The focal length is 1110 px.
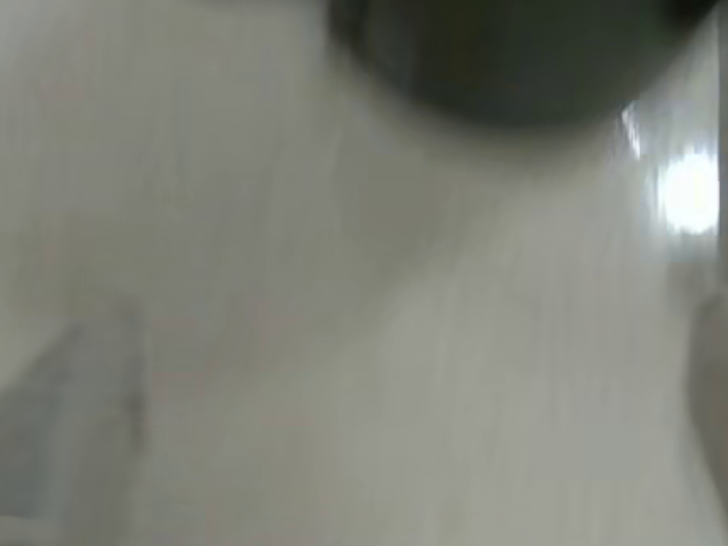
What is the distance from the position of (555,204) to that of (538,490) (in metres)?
0.096

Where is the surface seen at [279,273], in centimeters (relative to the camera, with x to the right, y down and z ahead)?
(-2.8, 0.1, 36.3)

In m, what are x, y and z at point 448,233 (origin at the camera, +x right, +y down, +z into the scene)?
(0.028, -0.012, 0.372)

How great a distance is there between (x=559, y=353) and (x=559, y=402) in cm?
1.6

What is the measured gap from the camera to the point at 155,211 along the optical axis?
36.4 centimetres

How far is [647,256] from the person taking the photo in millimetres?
376

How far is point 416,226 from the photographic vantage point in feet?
1.218

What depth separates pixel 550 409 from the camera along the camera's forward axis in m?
0.358

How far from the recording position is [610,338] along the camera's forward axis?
0.367 m

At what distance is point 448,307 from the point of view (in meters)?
0.365

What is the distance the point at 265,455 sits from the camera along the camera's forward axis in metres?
0.347

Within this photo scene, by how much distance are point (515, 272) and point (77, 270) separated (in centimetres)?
14.3

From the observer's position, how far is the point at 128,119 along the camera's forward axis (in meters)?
0.372

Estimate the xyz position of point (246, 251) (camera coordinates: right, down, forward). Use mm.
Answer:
(-38, -6, 364)

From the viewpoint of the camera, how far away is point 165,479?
0.342 m
